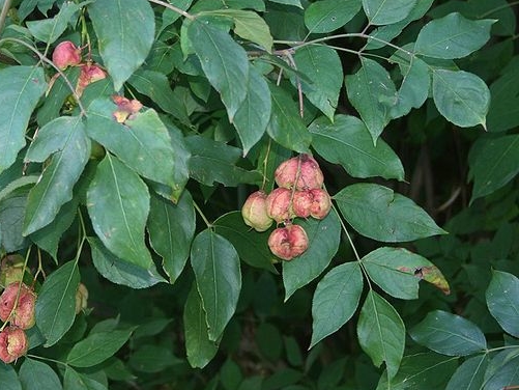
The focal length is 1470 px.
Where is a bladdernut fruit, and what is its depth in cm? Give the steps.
Position in the image: (299, 173)
Edge pixels: (275, 173), (322, 172)
Span in pixels = √((322 − 275)² + (173 − 172)²) = 47 px
True span ≈ 3.2 cm
Depth = focal length × true span ÷ span in pixels = 1470 × 3.2 ÷ 47 = 100.1 cm
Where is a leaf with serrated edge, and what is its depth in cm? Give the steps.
Position in the image: (215, 279)
Edge pixels: (209, 229), (219, 337)
Span in pixels = √((219 − 209)² + (337 − 229)²) = 108 px
True span ≈ 7.6 cm
Depth = focal length × true span ÷ span in pixels = 1470 × 7.6 ÷ 108 = 103.4 cm
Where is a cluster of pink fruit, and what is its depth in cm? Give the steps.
Position in the image: (289, 205)
Edge pixels: (270, 250), (311, 156)
Span in pixels = √((311 − 270)² + (250 − 156)²) = 103 px
True span ≈ 7.0 cm
Depth = focal length × true span ÷ span in pixels = 1470 × 7.0 ÷ 103 = 99.9 cm
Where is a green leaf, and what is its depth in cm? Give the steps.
Position in the image: (56, 170)
Edge pixels: (30, 233), (73, 117)
Span in pixels = √((73 − 30)² + (233 − 117)²) = 124 px
True span ≈ 7.5 cm
Depth = focal length × true span ÷ span in pixels = 1470 × 7.5 ÷ 124 = 88.9 cm
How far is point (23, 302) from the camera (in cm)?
105.0
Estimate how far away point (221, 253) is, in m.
1.047
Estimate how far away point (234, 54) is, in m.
0.905
